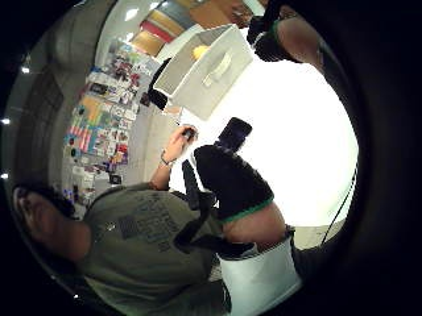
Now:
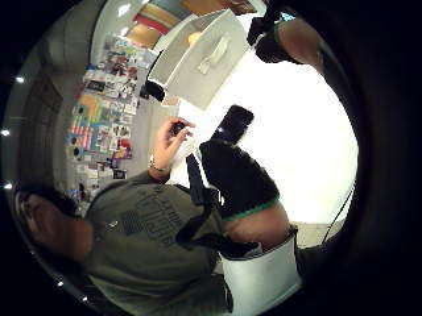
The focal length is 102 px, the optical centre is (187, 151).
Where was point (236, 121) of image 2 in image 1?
[236, 132]
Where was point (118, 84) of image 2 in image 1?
[119, 89]
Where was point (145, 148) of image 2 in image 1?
[143, 154]
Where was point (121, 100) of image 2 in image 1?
[122, 105]
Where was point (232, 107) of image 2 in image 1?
[232, 119]
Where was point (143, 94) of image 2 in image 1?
[143, 100]
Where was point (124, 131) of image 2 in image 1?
[123, 135]
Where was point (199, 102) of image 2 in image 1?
[201, 112]
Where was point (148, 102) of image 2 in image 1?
[148, 109]
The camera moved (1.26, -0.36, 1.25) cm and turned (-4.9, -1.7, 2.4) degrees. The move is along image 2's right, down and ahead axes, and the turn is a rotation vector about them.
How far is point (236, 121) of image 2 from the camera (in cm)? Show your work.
In image 1: (236, 132)
Lens distortion: too large to triangulate
Depth by eye ≈ 21.1 cm
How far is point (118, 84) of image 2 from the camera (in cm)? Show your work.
In image 1: (119, 89)
Lens distortion: too large to triangulate
Depth by eye ≈ 204.2 cm
